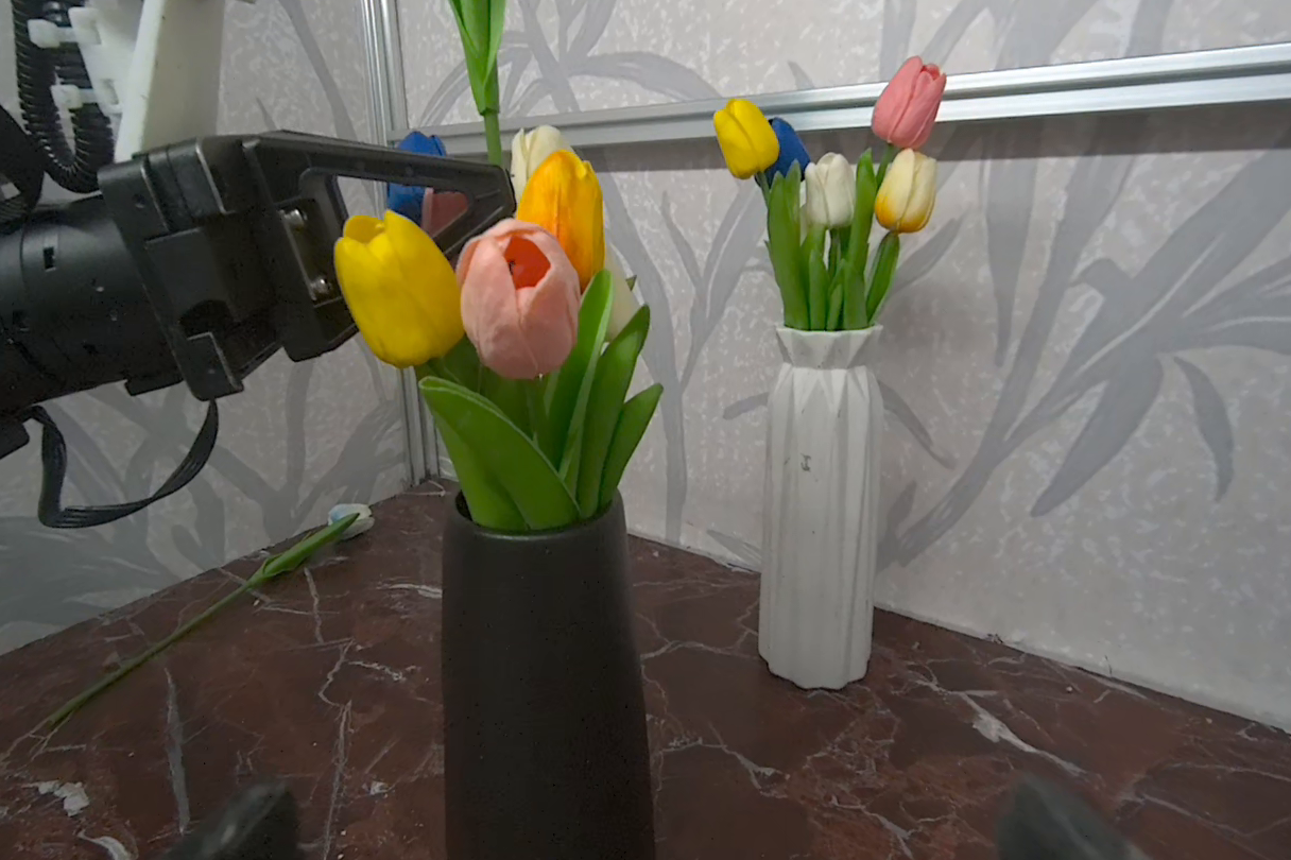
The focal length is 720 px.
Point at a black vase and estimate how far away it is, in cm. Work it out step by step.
Position in the image: (550, 772)
Endpoints: (445, 768), (647, 759)
Size in pixels = sqrt((647 - 445)^2 + (768 - 759)^2) = 202 px
True size: about 8.3 cm
Distance = focal length * true size / size in pixels = 720 * 8.3 / 202 = 29.6 cm
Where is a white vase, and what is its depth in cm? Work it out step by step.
Position in the image: (826, 413)
Endpoints: (813, 687), (830, 331)
Size in pixels = sqrt((830 - 813)^2 + (687 - 331)^2) = 356 px
True size: about 24.0 cm
Distance = focal length * true size / size in pixels = 720 * 24.0 / 356 = 48.5 cm
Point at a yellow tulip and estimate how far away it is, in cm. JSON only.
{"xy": [394, 272], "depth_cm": 21.0}
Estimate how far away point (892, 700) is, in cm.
50.3
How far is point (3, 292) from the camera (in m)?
0.22
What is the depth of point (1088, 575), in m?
0.56
